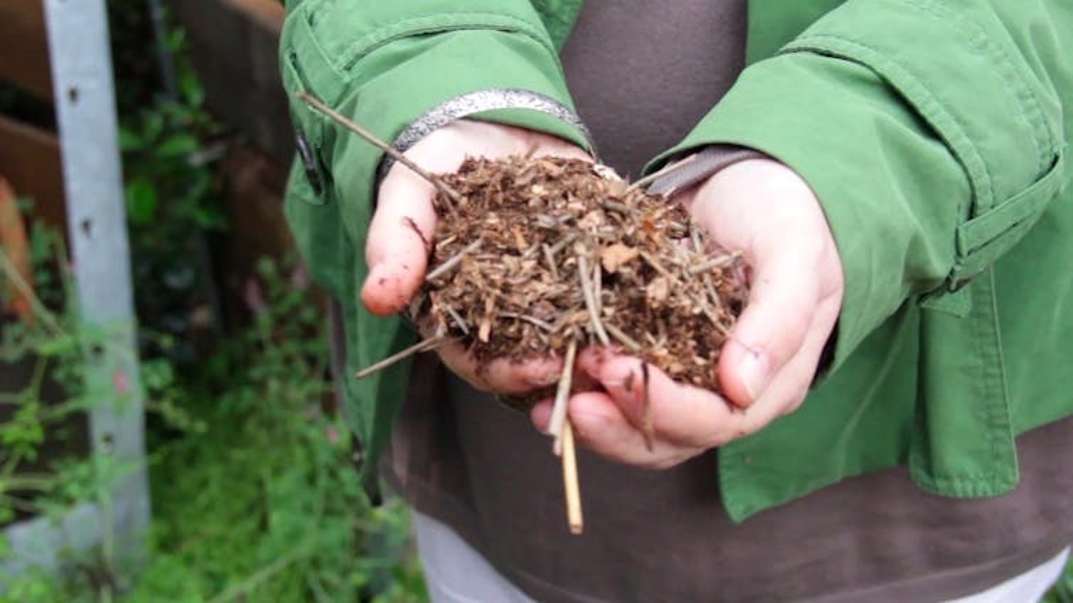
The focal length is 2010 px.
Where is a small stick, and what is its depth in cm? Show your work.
Position in the image: (382, 147)
Edges: (298, 91), (461, 201)
Apparent size = √((461 - 298)² + (201 - 91)²) = 197 px
Real size ≈ 8.0 cm
Depth = focal length · real size / apparent size = 2010 · 8.0 / 197 = 81.6 cm
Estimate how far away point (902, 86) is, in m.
0.803
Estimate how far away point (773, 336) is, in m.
0.746
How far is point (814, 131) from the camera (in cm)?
78.4
